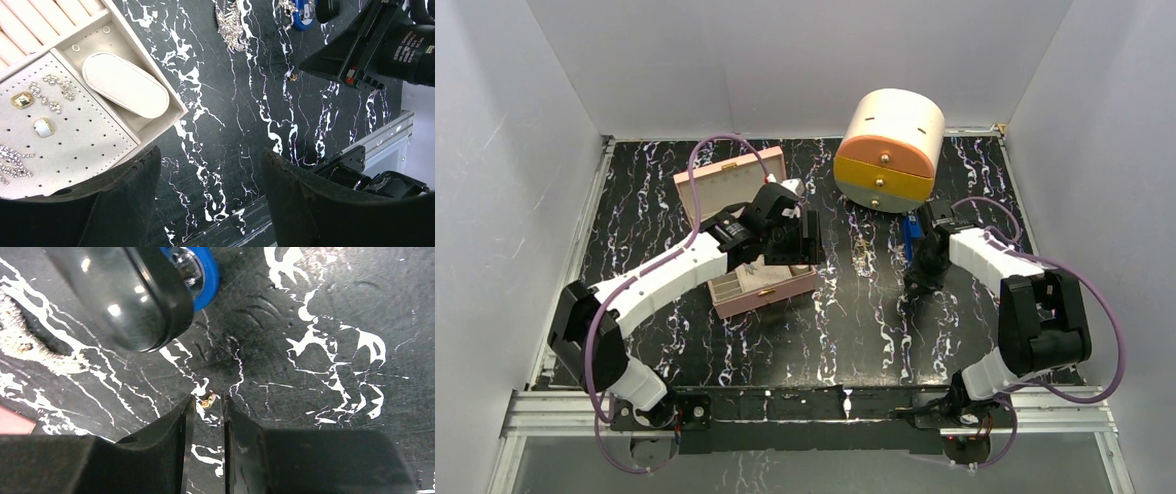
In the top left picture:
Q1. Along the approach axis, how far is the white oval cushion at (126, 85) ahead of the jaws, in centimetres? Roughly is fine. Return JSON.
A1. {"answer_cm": 6}

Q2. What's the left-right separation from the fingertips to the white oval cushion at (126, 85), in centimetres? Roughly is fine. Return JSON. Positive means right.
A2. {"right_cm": -7}

